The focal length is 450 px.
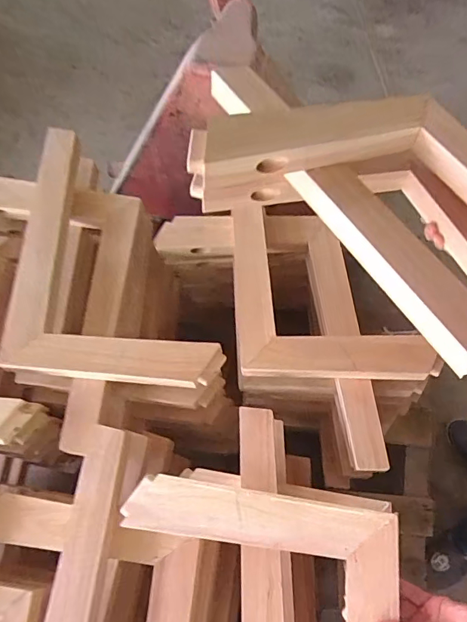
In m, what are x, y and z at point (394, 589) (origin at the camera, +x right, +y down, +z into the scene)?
(0.165, 0.286, 0.405)

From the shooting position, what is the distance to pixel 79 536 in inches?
22.13

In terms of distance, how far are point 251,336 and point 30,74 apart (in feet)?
3.91

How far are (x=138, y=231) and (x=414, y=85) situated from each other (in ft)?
4.24

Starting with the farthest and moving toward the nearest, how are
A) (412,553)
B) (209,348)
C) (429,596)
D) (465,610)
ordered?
1. (412,553)
2. (209,348)
3. (429,596)
4. (465,610)

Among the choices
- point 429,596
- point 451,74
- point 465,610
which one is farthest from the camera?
point 451,74

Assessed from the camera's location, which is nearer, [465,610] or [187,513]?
[465,610]

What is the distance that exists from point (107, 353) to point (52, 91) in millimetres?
1129

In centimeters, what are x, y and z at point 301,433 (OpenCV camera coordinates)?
(14.1, 25.1, 87.5)

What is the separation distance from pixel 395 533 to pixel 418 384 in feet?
0.94

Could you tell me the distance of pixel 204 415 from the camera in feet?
2.39

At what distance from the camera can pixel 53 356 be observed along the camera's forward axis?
66.7 centimetres

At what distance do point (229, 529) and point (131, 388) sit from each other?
286 mm

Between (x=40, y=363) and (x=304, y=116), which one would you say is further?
(x=40, y=363)

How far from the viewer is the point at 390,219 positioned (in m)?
0.46

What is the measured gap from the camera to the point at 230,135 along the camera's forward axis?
1.486 ft

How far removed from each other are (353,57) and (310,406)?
125.6cm

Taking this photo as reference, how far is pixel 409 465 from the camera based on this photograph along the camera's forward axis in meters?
0.83

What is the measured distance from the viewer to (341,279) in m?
0.80

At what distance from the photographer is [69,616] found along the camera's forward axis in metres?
0.53

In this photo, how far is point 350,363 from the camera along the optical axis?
0.63 m

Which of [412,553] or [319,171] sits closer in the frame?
[319,171]

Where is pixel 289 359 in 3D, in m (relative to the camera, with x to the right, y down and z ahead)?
(0.085, 0.073, 0.642)
